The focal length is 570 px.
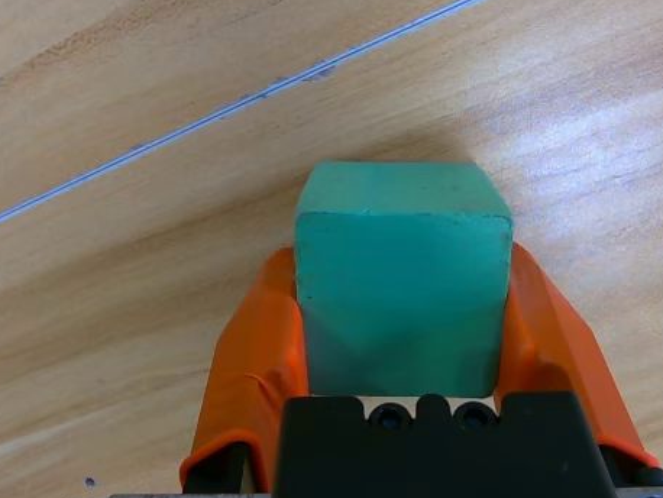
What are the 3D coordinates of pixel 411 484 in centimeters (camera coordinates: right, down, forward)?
(1.0, 2.9, 6.9)

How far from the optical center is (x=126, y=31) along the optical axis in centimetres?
13.8

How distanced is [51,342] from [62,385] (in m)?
0.015

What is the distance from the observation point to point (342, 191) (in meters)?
0.115

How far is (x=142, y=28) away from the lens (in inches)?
5.39

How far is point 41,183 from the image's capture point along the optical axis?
0.511 feet

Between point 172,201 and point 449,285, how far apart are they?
0.266 ft

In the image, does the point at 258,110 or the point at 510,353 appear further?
the point at 258,110

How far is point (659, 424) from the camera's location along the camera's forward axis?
160 mm

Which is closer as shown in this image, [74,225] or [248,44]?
[248,44]

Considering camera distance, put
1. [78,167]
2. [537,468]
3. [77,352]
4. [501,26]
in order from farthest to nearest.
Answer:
[77,352] > [78,167] > [501,26] > [537,468]

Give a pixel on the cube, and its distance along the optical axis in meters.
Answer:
(400,283), 0.109 meters

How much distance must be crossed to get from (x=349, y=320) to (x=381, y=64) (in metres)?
0.062

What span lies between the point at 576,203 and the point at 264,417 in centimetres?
9.3

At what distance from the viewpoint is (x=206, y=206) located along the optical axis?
0.499 ft

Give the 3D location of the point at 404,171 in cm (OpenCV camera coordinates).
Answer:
(1.7, -1.8, 12.8)

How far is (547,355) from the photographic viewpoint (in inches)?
3.89

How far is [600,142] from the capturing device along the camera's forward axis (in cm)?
13.3
